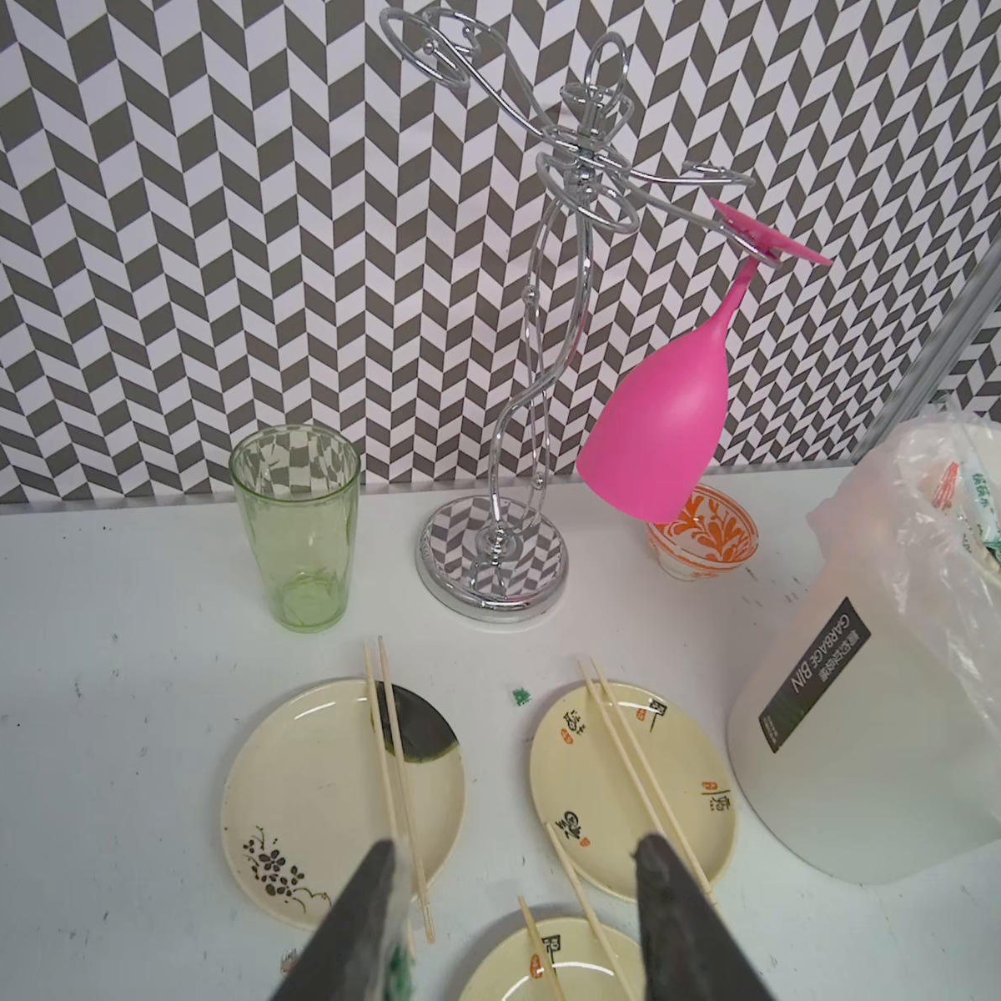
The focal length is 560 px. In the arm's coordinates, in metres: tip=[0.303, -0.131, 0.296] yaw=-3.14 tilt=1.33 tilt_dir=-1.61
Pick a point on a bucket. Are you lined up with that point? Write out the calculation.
Bucket: pixel (873, 766)
Spot straight below the gripper: below the image
Gap right in the image ~ 0.250 m
Gap up in the image ~ 0.125 m
Image right, in the arm's axes = (cos(yaw), sin(yaw)) = (cos(-3.14), sin(-3.14)) = (-1.000, -0.002)
Image up, in the arm's axes = (-sin(yaw), cos(yaw)) = (0.002, -1.000)
Move = gap right * image right + gap up * image up = 0.250 * (-1.000, -0.002) + 0.125 * (0.002, -1.000) = (-0.250, -0.126) m
Goal = tip + move = (0.303, -0.131) + (-0.250, -0.126) = (0.053, -0.257) m
Distance to move = sqrt((-0.250)**2 + (-0.126)**2) = 0.280 m
Lined up (within 0.02 m)? 0.280 >= 0.02, so no
